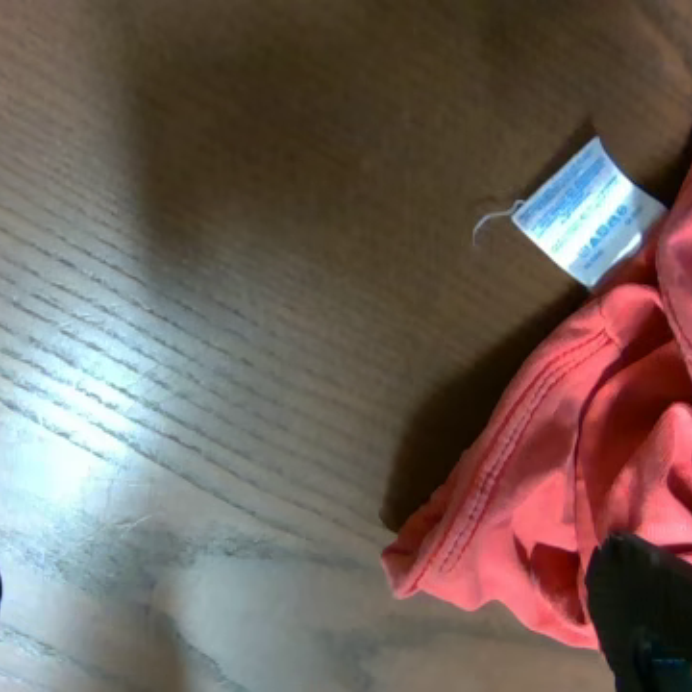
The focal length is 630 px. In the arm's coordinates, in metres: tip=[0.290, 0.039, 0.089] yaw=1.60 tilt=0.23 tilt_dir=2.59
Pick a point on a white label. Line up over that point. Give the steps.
White label: at (587, 218)
Where the gripper would land: (251, 371)
Error right in the image ≈ 0.102 m
Error up in the image ≈ 0.047 m
Image right, in the arm's axes = (cos(yaw), sin(yaw)) = (cos(1.60), sin(1.60)) = (-0.029, 1.000)
Image up, in the arm's axes = (-sin(yaw), cos(yaw)) = (-1.000, -0.029)
Move = error right × image right + error up × image up = 0.102 × (-0.029, 1.000) + 0.047 × (-1.000, -0.029) = (-0.050, 0.101) m
New position = tip + move = (0.290, 0.039) + (-0.050, 0.101) = (0.240, 0.140) m
Distance to move = √((-0.050)² + 0.101²) = 0.113 m
Already lined up (within 0.02 m)? 0.113 ≥ 0.02, so no
